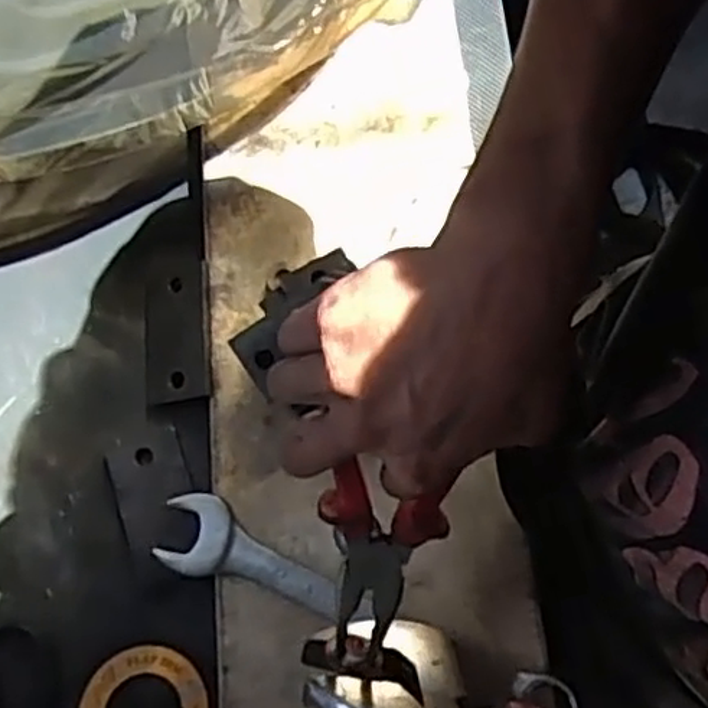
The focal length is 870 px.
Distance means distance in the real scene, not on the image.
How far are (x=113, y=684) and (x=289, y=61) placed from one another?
0.417 meters

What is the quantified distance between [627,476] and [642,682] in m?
0.156

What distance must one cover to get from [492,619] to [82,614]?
26.7 cm

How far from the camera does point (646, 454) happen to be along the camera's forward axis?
393 mm

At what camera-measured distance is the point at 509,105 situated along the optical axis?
319 millimetres

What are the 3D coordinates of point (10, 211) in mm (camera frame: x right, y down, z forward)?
(-259, -110, 666)

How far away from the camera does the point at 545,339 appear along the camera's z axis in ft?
1.064

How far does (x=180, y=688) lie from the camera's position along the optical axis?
23.17 inches

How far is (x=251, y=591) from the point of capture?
588 millimetres

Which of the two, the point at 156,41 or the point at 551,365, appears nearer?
the point at 551,365

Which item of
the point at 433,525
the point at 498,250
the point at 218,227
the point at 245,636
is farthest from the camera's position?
the point at 218,227

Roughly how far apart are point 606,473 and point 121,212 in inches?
16.88

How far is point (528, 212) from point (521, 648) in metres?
0.363

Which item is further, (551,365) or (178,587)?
(178,587)

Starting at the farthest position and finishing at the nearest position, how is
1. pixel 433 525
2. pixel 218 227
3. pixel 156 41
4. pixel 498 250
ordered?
pixel 218 227, pixel 156 41, pixel 433 525, pixel 498 250

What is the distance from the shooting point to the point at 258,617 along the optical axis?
0.585m

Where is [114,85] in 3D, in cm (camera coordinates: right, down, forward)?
(-14.4, -16.2, 51.8)

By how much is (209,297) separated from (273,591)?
0.207 m

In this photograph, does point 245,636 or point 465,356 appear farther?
point 245,636

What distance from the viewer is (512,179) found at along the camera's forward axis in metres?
0.306

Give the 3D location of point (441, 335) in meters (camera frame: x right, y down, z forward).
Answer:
(0.033, -0.007, 0.320)

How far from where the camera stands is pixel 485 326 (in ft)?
1.041

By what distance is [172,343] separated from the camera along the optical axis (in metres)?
0.635
